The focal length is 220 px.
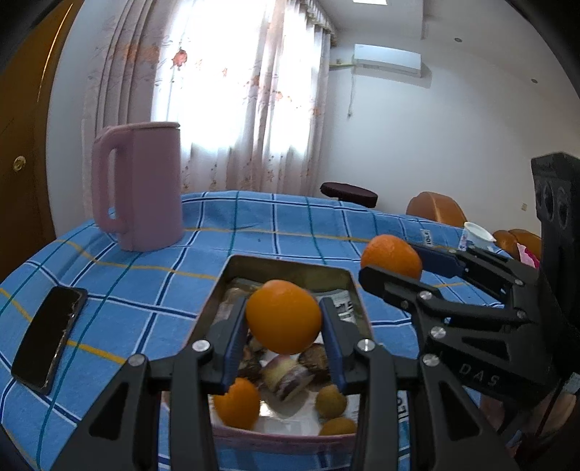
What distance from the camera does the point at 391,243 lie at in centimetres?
13.5

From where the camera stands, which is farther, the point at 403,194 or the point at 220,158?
the point at 403,194

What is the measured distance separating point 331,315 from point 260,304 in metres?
0.033

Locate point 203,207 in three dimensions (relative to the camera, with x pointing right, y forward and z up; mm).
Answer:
(-173, 450, 87)

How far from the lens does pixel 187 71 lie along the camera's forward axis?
736 mm

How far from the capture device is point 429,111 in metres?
1.743

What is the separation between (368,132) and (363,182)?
615 millimetres

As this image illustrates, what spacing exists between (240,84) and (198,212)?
116.6 cm

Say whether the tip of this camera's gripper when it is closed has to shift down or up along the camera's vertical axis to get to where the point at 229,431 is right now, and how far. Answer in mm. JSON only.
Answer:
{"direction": "down", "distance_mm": 65}

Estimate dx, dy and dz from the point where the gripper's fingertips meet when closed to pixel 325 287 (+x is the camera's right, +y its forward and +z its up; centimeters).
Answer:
(5.4, 14.4, -1.5)

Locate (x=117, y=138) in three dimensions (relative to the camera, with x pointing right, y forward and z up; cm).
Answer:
(-23.4, 21.8, 15.4)

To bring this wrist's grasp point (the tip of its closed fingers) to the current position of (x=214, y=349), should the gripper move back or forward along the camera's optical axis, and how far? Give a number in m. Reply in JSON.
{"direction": "back", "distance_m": 0.054}

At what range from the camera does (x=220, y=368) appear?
70 millimetres

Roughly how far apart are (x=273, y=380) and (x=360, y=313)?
111 mm

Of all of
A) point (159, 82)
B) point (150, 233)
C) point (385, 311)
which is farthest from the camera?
point (159, 82)

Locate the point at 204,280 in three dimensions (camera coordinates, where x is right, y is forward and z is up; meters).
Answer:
(-0.104, 0.277, -0.043)

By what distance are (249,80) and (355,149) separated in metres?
1.622

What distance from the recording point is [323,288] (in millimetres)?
276

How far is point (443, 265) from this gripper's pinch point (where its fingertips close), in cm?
11.9

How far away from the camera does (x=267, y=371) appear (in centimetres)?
14.8

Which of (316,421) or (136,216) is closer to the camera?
(316,421)

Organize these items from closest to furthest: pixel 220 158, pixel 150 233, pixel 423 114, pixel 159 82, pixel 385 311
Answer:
pixel 385 311
pixel 150 233
pixel 159 82
pixel 220 158
pixel 423 114

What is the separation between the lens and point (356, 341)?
80 millimetres

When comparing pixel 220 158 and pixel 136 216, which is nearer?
pixel 136 216

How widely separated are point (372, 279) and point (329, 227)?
34.0 centimetres

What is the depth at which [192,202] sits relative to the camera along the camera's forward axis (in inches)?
17.80

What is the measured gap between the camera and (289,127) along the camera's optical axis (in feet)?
5.994
